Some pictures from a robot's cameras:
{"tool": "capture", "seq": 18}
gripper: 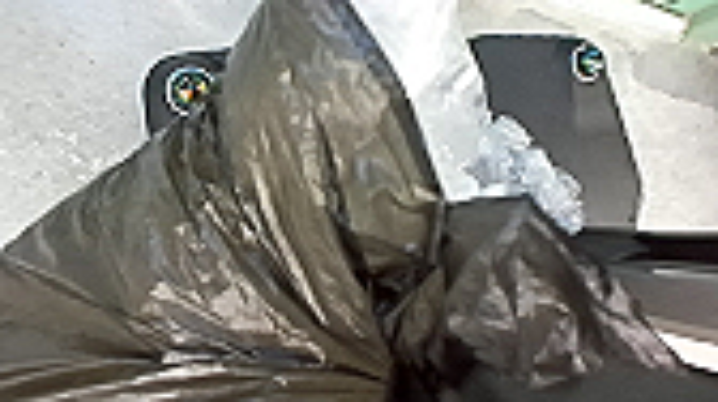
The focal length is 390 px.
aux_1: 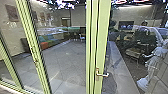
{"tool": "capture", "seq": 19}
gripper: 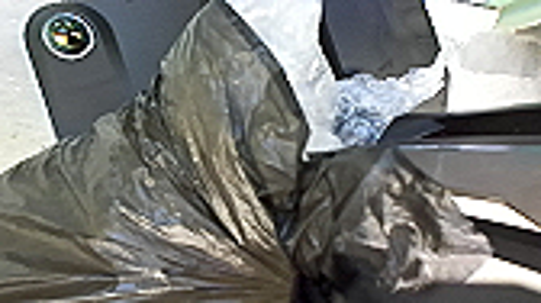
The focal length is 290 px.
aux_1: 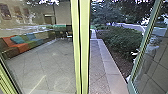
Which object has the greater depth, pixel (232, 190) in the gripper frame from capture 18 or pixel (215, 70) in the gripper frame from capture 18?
Pixel (215, 70) in the gripper frame from capture 18
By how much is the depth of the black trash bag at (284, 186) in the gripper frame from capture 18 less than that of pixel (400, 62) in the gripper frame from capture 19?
17.8 in
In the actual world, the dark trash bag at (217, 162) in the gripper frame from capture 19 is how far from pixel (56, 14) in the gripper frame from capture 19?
14.8 in
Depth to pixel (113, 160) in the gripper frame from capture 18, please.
24.6 in
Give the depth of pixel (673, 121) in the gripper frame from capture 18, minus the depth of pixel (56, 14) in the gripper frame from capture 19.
26.0 in
